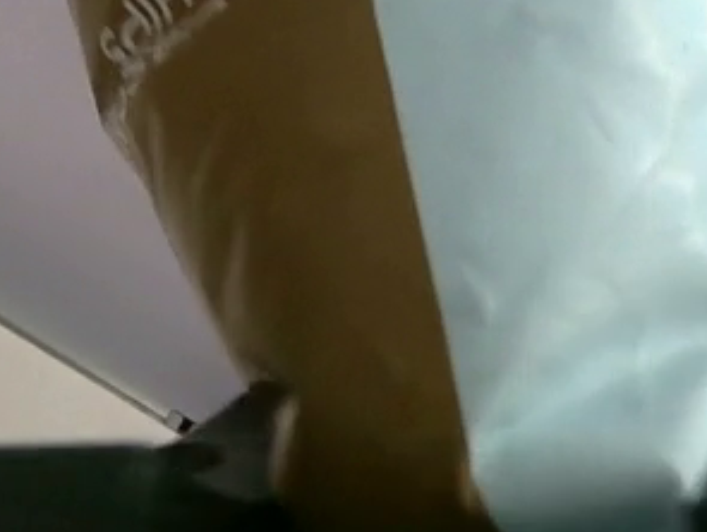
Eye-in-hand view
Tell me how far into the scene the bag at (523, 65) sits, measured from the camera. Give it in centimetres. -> 7.2
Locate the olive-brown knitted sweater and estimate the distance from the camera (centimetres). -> Not in view.
